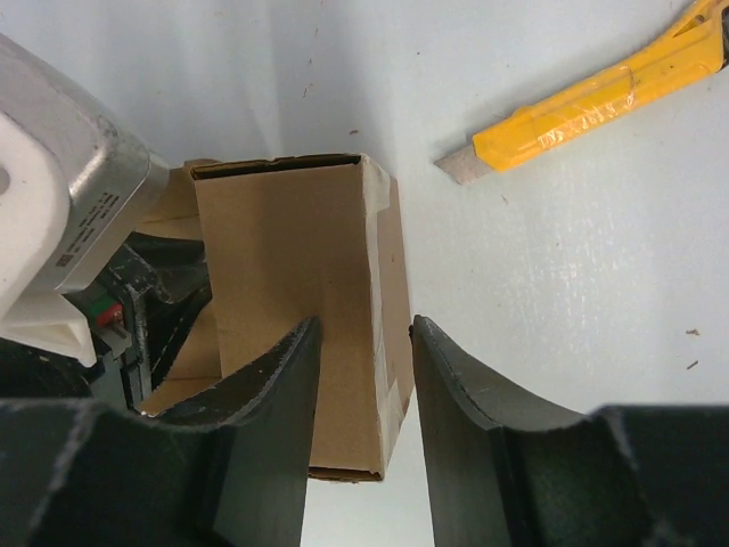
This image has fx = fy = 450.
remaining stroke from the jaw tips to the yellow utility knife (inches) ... 5
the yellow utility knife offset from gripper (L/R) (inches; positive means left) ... -6
